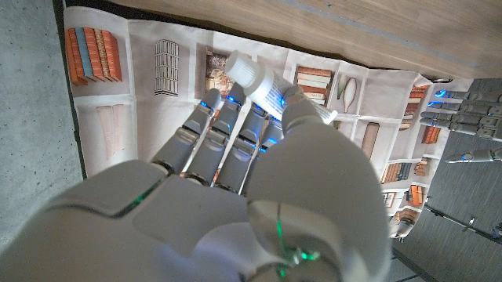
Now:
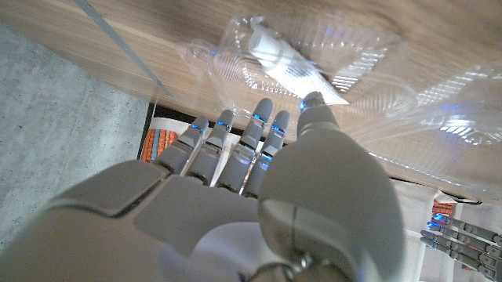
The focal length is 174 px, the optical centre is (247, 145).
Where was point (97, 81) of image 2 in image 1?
out of view
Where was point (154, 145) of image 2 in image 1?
[83, 54]
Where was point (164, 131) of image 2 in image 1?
[91, 31]
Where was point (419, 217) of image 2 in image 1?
[397, 104]
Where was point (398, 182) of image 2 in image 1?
[382, 72]
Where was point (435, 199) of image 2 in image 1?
[414, 83]
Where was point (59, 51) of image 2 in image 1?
out of view
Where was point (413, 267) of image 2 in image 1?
[386, 150]
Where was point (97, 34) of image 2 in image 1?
out of view
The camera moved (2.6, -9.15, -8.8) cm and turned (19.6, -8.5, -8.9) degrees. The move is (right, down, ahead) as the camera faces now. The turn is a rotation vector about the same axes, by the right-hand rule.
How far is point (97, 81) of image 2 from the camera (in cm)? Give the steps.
Match in image 1: out of view, so can't triangulate
Depth by eye ≈ 50.0 cm
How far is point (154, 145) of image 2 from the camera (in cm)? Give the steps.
Match in image 1: (83, 54)
Lens distortion: small, but non-square pixels can throw off triangulation
Depth by eye ≈ 59.1 cm
